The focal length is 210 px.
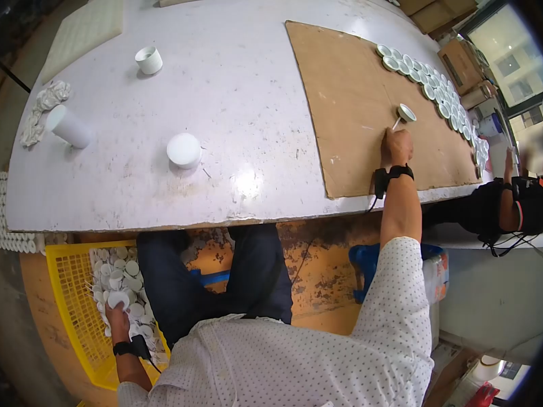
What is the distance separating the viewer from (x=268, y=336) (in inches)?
10.41

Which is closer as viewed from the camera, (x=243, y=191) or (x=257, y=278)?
(x=243, y=191)

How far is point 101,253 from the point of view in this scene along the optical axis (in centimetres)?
82.1

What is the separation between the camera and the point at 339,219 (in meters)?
1.26

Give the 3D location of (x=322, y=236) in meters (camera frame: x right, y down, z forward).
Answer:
(0.310, 0.200, 1.226)

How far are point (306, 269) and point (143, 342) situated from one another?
3.241 feet

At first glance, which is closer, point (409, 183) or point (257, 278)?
point (409, 183)

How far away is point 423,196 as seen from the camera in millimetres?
528

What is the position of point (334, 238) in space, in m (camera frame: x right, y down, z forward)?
(0.398, 0.217, 1.258)

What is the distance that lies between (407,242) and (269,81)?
46.5 cm

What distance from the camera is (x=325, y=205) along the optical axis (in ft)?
1.46

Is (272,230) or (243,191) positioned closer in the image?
(243,191)

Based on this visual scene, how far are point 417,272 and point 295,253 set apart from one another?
0.97m

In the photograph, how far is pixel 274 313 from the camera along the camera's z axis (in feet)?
1.49

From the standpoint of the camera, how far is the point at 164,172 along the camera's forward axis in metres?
0.38

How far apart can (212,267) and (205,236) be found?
17.5 centimetres

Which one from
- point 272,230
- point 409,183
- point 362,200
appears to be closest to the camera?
point 409,183

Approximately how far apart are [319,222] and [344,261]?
33.5 centimetres

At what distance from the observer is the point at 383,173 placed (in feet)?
1.45

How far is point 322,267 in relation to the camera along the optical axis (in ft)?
4.05

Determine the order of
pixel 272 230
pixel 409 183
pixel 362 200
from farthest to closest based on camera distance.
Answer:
pixel 272 230, pixel 362 200, pixel 409 183

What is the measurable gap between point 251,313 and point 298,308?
2.777 ft

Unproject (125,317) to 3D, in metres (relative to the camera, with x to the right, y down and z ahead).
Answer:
(-0.405, 0.327, 0.415)
